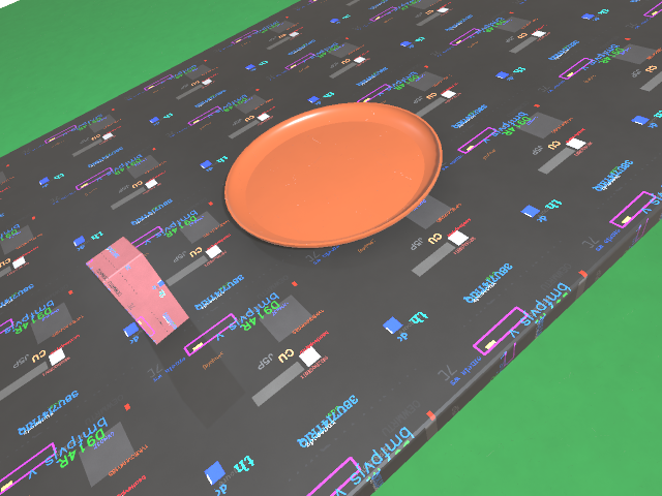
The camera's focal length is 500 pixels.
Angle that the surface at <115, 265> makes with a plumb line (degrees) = 89
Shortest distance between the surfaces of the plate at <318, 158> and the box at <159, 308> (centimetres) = 10.0
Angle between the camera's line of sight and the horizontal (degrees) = 46
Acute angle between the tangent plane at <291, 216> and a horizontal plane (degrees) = 0
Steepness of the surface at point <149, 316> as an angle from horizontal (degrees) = 90
